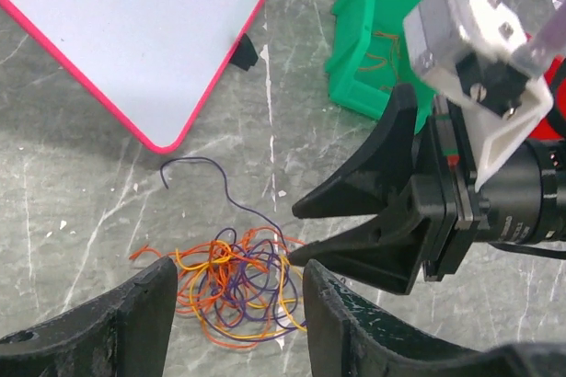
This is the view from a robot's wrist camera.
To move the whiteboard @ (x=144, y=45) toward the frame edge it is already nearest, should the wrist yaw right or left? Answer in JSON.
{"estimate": "right"}

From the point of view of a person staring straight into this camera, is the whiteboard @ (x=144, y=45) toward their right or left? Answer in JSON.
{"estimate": "right"}

